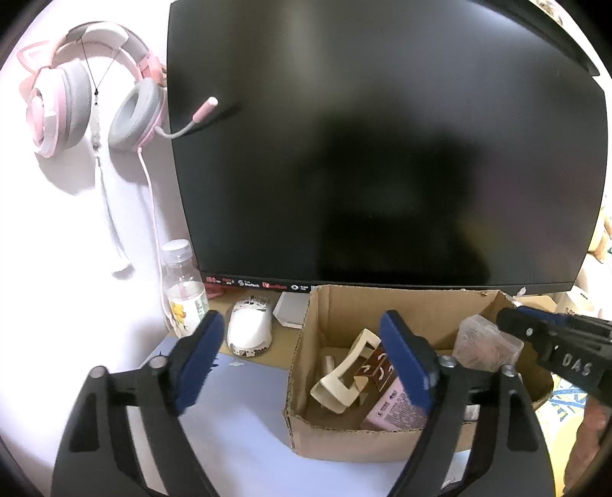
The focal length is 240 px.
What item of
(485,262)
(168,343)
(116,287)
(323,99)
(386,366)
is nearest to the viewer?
(323,99)

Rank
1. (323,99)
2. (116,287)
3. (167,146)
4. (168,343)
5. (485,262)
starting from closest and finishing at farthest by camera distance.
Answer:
1. (323,99)
2. (485,262)
3. (116,287)
4. (168,343)
5. (167,146)

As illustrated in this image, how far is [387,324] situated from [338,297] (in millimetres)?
147

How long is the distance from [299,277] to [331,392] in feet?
0.420

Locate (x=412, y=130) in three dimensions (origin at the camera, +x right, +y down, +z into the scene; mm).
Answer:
(94, -102, 166)

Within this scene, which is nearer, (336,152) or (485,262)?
(336,152)

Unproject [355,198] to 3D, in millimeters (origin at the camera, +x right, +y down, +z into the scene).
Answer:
(48, -47, 207)

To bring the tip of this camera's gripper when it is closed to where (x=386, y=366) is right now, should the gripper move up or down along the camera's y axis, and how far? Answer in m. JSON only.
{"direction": "down", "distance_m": 0.071}

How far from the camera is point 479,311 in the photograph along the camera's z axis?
8.75 inches

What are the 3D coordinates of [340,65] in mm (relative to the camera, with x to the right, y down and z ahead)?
(31, -152, 148)

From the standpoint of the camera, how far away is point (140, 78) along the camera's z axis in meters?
0.210

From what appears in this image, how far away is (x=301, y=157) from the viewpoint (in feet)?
0.641

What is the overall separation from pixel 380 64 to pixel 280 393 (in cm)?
34.1

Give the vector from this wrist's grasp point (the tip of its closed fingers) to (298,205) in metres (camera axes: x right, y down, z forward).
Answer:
(-0.004, -0.078, 0.088)

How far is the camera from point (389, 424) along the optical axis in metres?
0.152

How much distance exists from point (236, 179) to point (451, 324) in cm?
29.3

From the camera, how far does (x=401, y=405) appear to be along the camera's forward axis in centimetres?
16.5

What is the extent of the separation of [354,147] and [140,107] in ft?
0.774

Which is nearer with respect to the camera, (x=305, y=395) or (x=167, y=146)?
(x=305, y=395)

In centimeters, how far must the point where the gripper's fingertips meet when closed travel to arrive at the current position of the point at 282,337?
21.1

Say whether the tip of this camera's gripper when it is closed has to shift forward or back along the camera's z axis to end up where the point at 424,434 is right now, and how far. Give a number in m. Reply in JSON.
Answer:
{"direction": "back", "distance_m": 0.088}

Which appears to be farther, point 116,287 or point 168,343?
point 168,343

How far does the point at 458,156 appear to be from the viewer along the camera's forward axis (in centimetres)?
16.7

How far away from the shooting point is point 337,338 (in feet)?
0.906

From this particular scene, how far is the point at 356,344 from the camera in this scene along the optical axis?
0.236m

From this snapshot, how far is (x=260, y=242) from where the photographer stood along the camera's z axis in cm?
24.6

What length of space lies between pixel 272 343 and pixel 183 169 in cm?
24.8
